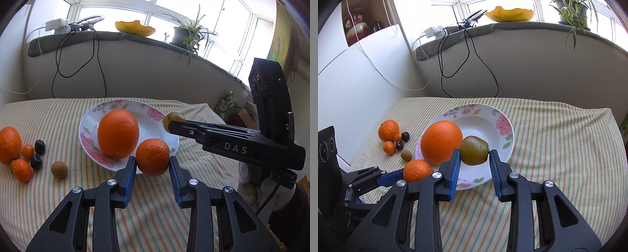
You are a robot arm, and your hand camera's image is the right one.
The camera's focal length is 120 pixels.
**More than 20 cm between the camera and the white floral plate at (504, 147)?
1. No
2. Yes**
1

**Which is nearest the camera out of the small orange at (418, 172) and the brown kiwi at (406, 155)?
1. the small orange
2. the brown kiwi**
1

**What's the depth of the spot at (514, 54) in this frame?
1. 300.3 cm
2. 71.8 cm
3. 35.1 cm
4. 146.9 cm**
3

